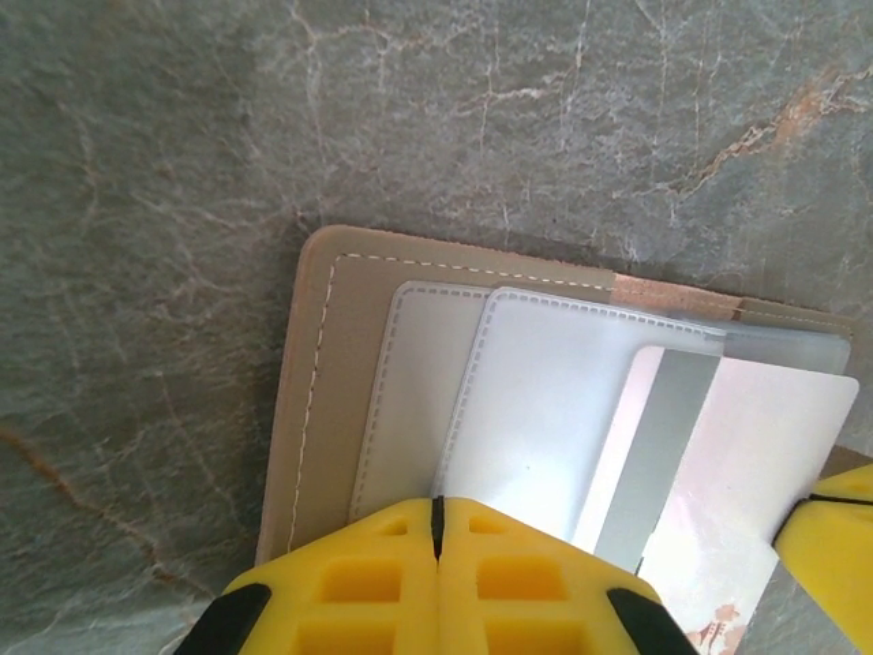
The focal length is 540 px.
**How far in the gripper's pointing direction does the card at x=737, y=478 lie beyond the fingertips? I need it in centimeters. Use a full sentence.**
In the gripper's forward direction, the gap from the tips to the card at x=737, y=478 measures 2.1 cm.

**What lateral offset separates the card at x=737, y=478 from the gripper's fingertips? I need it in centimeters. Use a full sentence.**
Measured sideways from the fingers, the position of the card at x=737, y=478 is 6.5 cm to the right.

